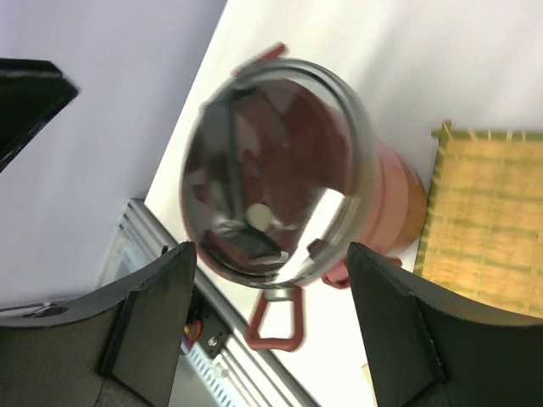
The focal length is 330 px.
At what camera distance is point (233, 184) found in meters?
0.222

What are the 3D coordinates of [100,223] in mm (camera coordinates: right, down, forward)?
(-395, 37, 748)

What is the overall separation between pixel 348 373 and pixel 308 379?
63 mm

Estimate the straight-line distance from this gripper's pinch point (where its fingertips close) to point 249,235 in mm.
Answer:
63

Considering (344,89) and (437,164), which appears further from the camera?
(437,164)

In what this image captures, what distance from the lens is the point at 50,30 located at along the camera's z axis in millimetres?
504

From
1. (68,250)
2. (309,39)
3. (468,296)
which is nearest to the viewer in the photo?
(468,296)

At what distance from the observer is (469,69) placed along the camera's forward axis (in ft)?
1.193

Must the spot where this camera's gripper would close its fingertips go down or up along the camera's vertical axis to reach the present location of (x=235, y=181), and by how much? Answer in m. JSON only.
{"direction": "up", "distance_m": 0.037}

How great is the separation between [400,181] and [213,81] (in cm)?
46.4

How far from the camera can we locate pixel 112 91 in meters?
0.610

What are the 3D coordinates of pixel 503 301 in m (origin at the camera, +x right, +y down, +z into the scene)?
(0.225, 0.093, 0.323)

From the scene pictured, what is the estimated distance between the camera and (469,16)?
1.208ft

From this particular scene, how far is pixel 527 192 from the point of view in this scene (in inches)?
12.58

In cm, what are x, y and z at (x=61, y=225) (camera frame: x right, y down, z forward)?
(-44.6, 3.9, 68.7)

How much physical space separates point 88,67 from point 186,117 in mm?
185

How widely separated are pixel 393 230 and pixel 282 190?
0.416 feet

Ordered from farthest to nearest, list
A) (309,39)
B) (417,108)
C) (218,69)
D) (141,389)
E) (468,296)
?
1. (218,69)
2. (309,39)
3. (417,108)
4. (468,296)
5. (141,389)

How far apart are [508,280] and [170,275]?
1.118 ft

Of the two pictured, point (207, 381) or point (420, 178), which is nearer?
point (420, 178)

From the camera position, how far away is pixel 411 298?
0.086 m

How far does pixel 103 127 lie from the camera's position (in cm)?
63.7

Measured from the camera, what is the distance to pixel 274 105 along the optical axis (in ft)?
0.699

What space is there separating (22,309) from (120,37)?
593mm

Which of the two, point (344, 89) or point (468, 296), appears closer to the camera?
point (344, 89)

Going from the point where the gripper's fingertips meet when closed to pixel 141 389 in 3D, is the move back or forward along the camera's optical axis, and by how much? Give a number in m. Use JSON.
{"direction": "back", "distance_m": 0.060}

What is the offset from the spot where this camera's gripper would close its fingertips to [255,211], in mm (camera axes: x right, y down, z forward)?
(-10, -17, 62)
